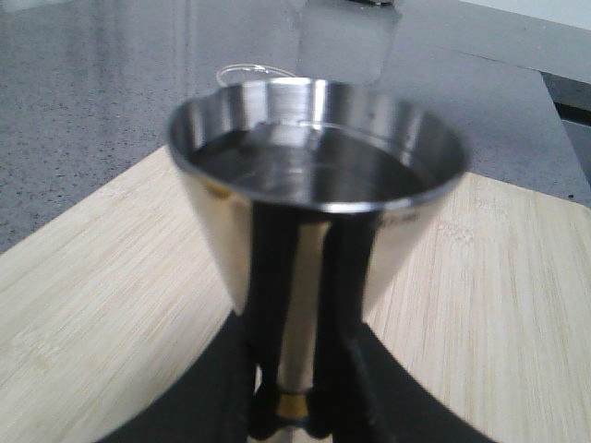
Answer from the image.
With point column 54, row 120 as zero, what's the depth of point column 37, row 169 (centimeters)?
-5.4 centimeters.

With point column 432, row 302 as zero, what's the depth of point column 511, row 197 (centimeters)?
9.8 centimeters.

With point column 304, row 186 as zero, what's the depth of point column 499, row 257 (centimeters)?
14.9 centimeters.

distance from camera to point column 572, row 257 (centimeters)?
26.2 centimeters.

